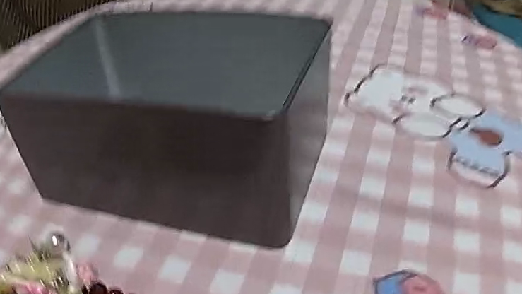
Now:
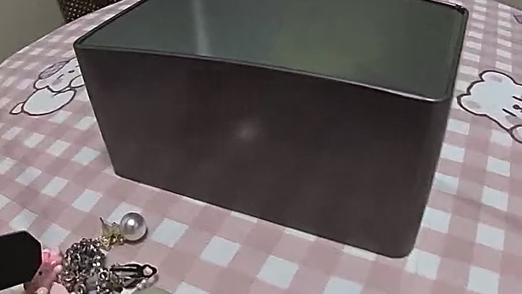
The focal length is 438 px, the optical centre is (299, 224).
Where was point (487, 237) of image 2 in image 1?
[362, 222]
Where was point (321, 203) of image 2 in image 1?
[203, 208]
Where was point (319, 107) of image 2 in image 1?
[184, 131]
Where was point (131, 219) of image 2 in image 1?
[54, 237]
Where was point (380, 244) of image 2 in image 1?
[260, 239]
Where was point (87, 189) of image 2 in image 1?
[19, 214]
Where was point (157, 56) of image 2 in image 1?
[58, 100]
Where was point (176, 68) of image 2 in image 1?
[73, 109]
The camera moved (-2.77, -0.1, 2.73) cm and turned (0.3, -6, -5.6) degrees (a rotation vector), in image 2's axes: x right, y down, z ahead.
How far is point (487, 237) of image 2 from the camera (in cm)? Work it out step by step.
Same point in image 1: (362, 222)
Lens distortion: too large to triangulate
Estimated depth ≈ 16.7 cm
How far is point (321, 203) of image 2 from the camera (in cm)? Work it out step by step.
Same point in image 1: (203, 208)
Lens distortion: small
Corrected for the turn = (203, 208) rotated by (-0.3, 6, 5.6) degrees = (252, 204)
Parallax in x = 252 - 321 = -69 px
Pixels from centre = 252 - 299 = -47 px
Depth = (focal length * move right - pixels from centre * move ahead) / parallax = (438 * (-2.77) - (-47) * 2.73) / (-69) = (-1213.26 - (-128.31)) / (-69) = -1084.95 / (-69) = 15.7 cm
